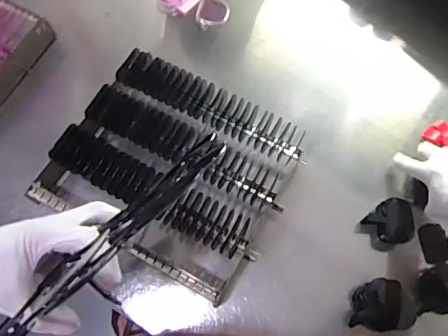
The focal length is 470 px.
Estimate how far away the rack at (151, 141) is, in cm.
67.1
